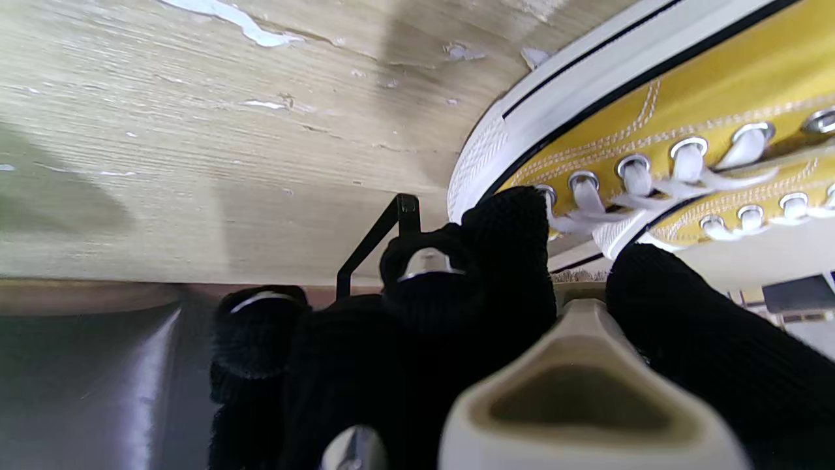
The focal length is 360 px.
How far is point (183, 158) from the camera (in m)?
0.178
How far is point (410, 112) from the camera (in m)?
0.163
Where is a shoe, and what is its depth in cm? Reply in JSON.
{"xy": [685, 95], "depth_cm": 10.6}
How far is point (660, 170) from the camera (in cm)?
12.5
